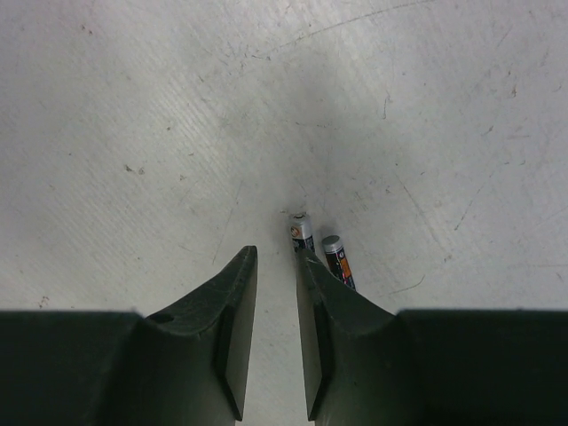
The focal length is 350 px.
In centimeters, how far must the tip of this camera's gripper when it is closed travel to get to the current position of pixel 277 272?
3.6

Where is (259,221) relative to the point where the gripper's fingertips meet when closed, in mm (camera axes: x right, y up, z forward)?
(-8, 14, 22)

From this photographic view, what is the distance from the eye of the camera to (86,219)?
17.5 cm

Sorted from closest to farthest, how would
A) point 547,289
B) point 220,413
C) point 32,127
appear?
point 220,413 → point 32,127 → point 547,289

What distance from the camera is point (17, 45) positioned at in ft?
0.476

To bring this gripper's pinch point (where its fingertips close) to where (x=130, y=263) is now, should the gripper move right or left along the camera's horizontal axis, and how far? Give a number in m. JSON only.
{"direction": "left", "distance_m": 0.077}

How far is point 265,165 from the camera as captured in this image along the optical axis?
16.1 cm

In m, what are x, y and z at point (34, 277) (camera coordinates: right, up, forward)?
(-0.136, -0.036, 0.189)

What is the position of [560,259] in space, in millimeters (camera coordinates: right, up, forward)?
(140, -24, 174)

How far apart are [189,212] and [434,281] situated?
0.130m

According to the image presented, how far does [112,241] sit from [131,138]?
56mm

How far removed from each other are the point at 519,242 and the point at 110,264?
8.24 inches

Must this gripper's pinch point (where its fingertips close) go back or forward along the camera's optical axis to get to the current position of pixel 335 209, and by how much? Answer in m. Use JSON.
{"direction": "forward", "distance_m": 0.019}

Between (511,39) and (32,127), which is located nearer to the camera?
(511,39)

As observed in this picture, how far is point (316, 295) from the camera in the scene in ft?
0.302

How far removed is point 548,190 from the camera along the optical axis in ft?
0.526

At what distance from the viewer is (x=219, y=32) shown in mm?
140

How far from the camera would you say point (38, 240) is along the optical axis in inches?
7.10

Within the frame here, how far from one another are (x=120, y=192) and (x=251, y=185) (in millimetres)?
64

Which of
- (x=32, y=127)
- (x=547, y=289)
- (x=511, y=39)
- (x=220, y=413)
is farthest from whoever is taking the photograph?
(x=547, y=289)

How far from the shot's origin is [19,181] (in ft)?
0.552

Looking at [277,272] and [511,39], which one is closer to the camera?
[511,39]

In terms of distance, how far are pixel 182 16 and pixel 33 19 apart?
0.202 feet

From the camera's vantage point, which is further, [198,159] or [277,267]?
[277,267]

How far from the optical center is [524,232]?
6.64 inches

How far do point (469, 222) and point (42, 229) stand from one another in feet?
0.703

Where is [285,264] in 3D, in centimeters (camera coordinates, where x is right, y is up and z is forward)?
(0.2, -2.7, 18.0)
